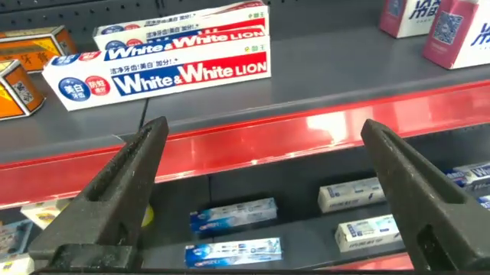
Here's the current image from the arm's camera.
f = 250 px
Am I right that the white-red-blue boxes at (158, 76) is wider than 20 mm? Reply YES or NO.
YES
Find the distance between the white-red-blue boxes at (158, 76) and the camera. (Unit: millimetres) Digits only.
244
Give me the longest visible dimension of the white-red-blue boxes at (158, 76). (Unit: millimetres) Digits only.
210
